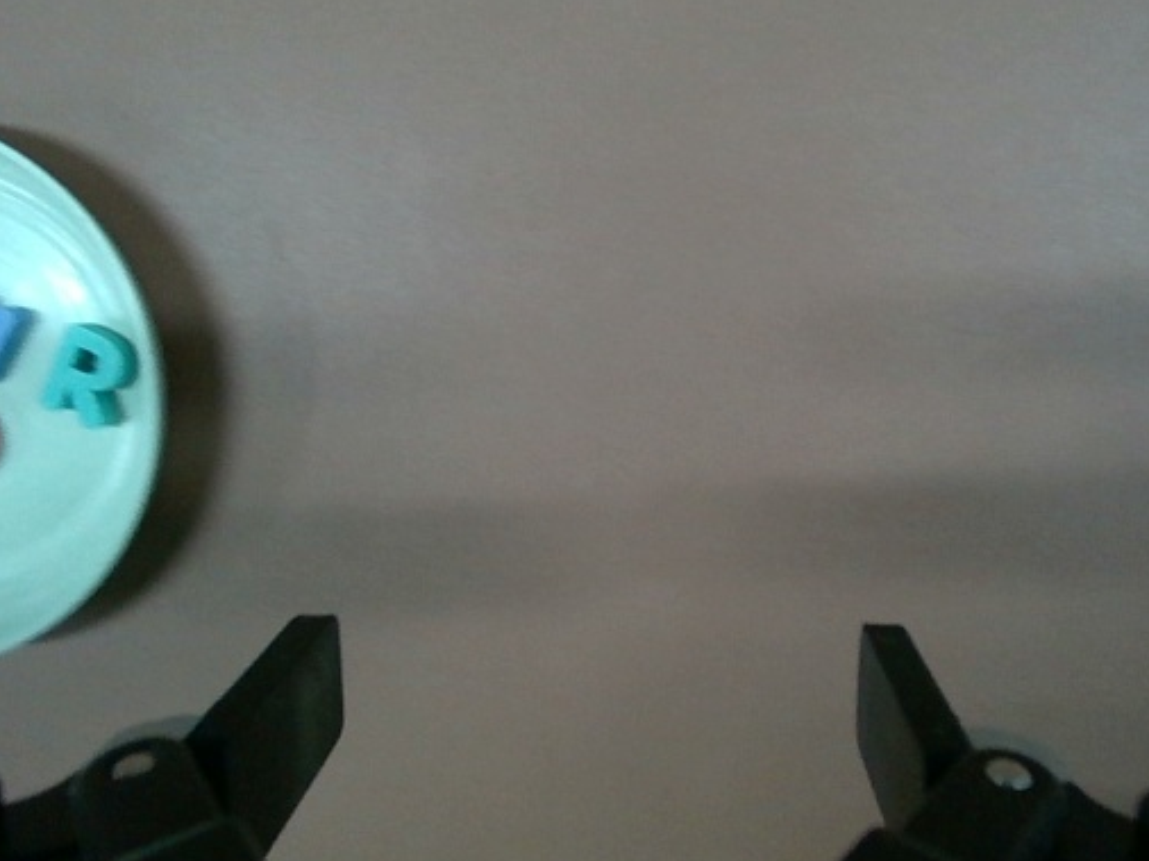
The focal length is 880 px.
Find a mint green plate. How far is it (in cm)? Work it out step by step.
Location: (21, 539)
Edge pixels: (43, 171), (43, 632)
Apparent size = 632 - 171 = 461 px
Actual size ~ 16.2 cm
Depth = focal length * actual size / apparent size = 880 * 16.2 / 461 = 30.9 cm
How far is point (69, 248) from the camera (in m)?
0.32
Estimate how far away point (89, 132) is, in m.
0.32
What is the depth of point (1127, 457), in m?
0.31
